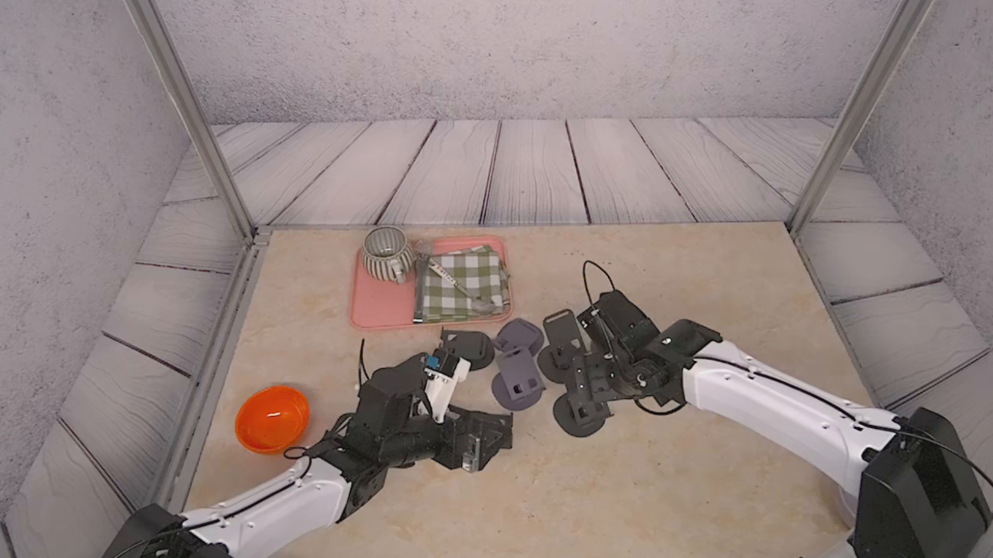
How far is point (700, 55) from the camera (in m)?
0.988
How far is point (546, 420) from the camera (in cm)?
95.3
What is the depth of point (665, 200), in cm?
122.5
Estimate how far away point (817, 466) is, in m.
0.501
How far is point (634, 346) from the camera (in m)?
0.662
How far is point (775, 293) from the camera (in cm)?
113.2
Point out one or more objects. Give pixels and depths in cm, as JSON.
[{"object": "white handled spoon", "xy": [486, 305], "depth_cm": 107.8}, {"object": "green checkered cloth", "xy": [480, 271], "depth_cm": 114.4}]
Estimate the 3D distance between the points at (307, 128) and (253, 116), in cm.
9.7
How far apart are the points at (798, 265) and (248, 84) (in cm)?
111.2
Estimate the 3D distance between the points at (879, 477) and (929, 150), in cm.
69.5
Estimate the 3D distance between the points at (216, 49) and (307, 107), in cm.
16.9
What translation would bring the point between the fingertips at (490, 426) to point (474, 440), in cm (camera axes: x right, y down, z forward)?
-2.1, -0.9, -10.0
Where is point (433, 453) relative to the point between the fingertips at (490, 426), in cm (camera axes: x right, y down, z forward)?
-7.5, 1.2, -8.7
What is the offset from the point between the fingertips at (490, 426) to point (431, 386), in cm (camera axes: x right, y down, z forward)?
-7.9, -6.9, -6.4
